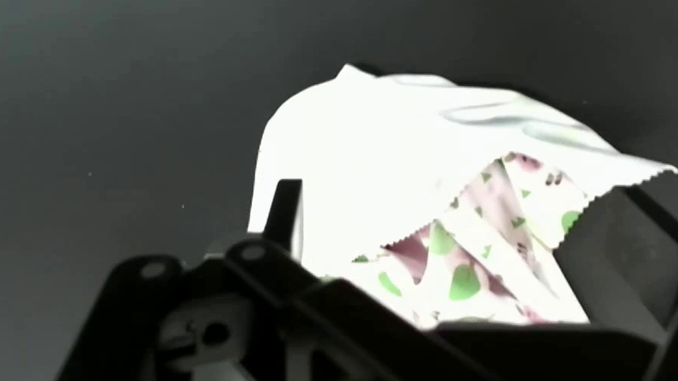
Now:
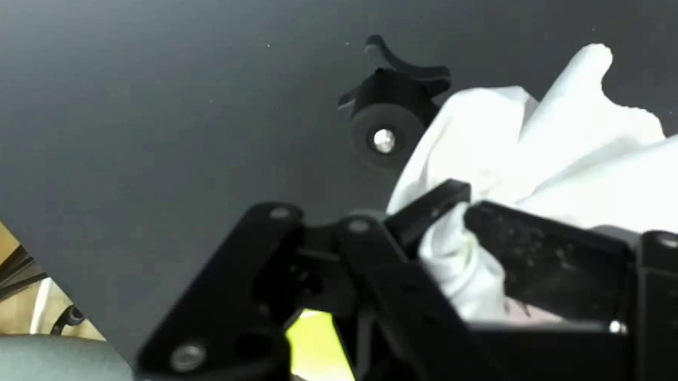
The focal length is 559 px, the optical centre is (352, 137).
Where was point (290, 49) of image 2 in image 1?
[113, 188]
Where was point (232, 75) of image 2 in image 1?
[45, 188]
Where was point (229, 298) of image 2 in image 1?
on the gripper
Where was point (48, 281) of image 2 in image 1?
out of view
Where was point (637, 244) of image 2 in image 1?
on the gripper
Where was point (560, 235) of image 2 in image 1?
on the gripper
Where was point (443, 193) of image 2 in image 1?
on the gripper
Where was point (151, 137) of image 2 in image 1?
out of view
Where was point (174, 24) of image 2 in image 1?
out of view
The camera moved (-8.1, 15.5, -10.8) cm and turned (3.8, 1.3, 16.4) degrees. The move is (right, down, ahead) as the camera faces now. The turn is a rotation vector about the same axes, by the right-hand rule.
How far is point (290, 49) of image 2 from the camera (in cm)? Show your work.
Same point in image 1: (113, 188)
Lens distortion: small
Corrected for the turn = (113, 188) rotated by (-3.8, -1.3, -16.4) degrees = (125, 295)
Parallax in y = 295 − 49 = 246 px
Pixels from centre = 295 − 137 = 158 px
Depth = (focal length × move down − pixels from centre × move ahead) / parallax = (559 × 15.5 − 158 × (-10.8)) / 246 = (8664.5 − (-1706.4)) / 246 = 10370.9 / 246 = 42.2 cm
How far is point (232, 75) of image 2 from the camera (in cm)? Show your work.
Same point in image 1: (45, 188)
Lens distortion: small
Corrected for the turn = (45, 188) rotated by (-3.8, -1.3, -16.4) degrees = (57, 315)
Parallax in y = 315 − 75 = 240 px
Pixels from centre = 315 − 137 = 178 px
Depth = (focal length × move down − pixels from centre × move ahead) / parallax = (559 × 15.5 − 178 × (-10.8)) / 240 = (8664.5 − (-1922.4)) / 240 = 10586.9 / 240 = 44.1 cm
